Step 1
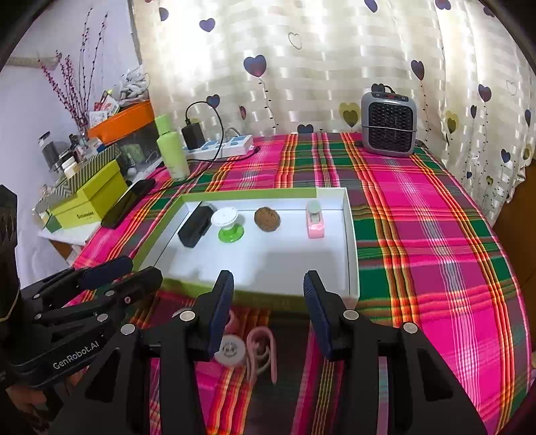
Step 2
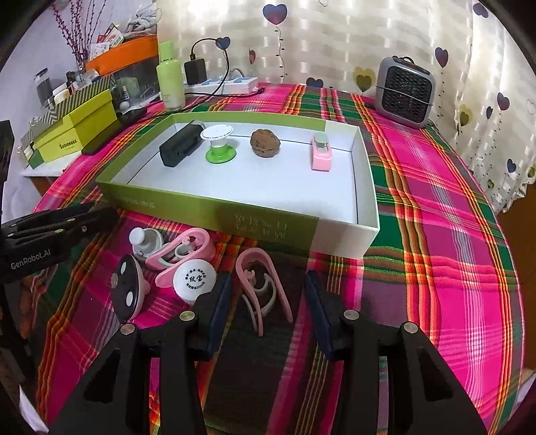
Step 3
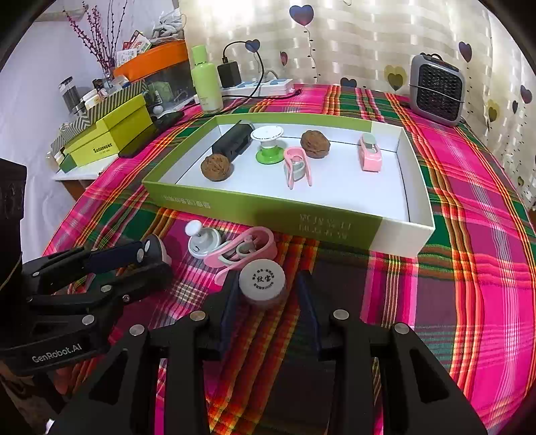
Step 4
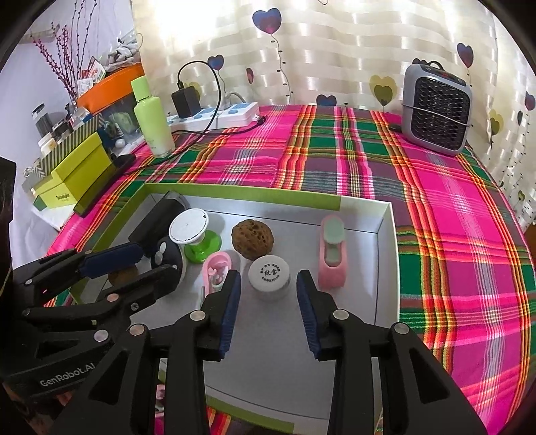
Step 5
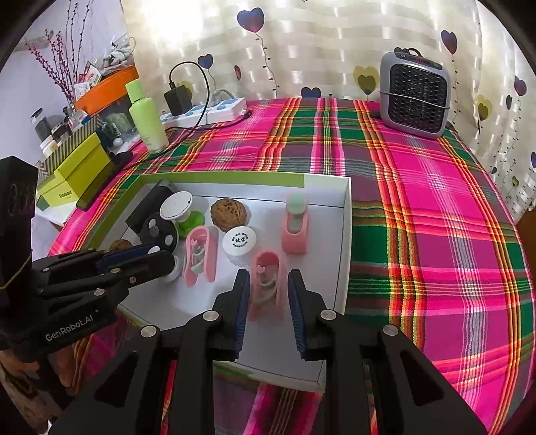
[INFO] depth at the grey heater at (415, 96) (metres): 0.196
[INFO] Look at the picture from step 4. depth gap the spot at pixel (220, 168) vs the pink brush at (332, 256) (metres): 0.125
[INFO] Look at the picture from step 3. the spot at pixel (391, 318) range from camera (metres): 0.100
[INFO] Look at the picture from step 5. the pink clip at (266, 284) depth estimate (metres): 0.132
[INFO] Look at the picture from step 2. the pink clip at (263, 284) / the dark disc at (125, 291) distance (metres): 0.088
